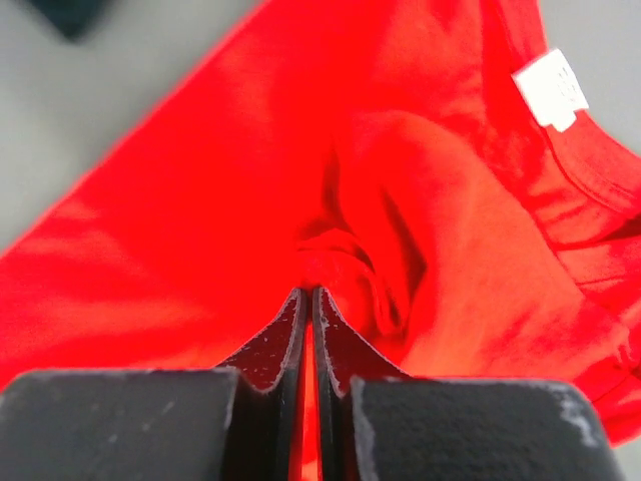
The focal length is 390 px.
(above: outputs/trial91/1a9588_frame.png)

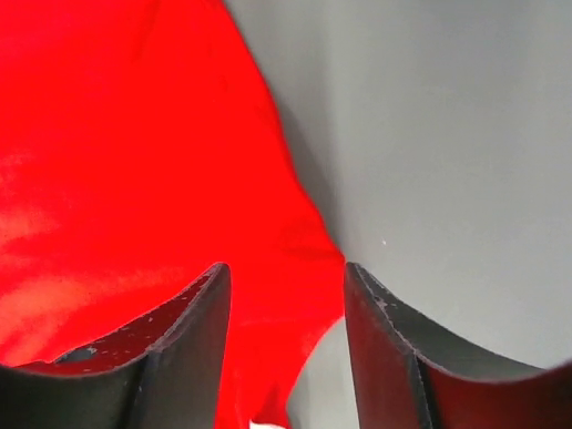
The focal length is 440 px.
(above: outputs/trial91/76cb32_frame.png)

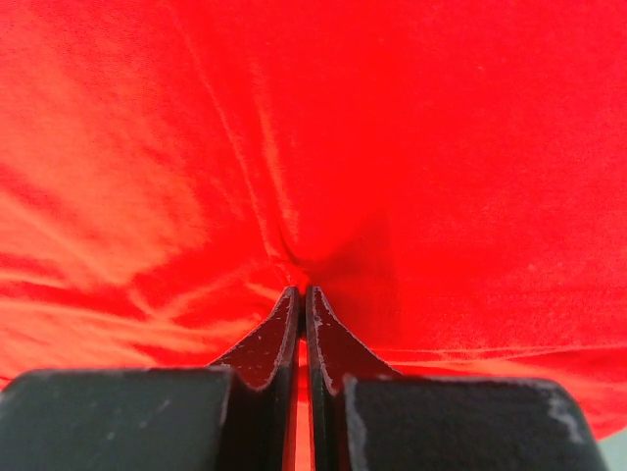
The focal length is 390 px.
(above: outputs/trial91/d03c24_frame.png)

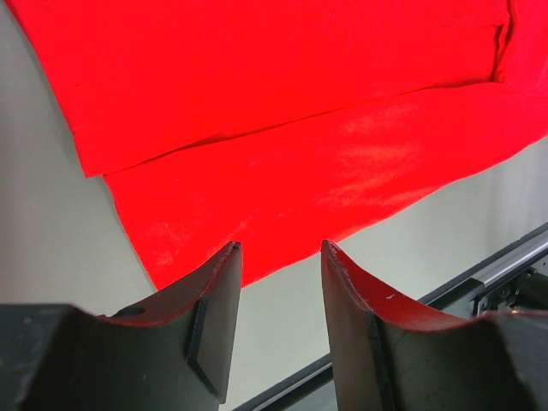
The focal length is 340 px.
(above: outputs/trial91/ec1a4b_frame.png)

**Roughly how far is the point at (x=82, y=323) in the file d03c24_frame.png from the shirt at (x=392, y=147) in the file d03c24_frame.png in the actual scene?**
about 20.4 cm

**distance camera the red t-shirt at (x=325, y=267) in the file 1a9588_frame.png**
about 17.7 cm

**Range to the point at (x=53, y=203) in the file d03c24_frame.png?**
about 19.0 cm

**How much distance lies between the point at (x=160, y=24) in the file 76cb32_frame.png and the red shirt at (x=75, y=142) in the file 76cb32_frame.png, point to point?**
about 6.0 cm

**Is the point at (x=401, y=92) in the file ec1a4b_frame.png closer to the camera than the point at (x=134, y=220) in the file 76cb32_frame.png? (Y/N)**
N

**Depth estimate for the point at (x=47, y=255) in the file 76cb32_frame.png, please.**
about 19.8 cm

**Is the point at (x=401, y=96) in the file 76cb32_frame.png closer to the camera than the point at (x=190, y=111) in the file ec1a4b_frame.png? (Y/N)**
Y

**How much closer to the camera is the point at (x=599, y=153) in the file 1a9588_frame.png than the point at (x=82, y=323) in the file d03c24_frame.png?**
3.9 cm

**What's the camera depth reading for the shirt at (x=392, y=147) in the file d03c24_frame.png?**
about 13.9 cm

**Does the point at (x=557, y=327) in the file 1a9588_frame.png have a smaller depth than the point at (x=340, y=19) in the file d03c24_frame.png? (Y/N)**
N

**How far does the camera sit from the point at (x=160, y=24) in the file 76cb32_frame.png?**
about 17.2 cm

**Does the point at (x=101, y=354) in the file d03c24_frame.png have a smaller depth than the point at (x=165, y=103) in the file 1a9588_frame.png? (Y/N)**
N

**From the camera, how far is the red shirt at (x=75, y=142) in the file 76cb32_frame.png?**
about 18.3 cm

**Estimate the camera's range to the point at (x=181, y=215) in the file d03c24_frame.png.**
about 17.4 cm

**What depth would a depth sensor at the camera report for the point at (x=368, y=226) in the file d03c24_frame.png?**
about 15.2 cm

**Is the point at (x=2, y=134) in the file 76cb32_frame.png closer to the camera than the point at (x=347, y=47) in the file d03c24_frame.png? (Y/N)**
N

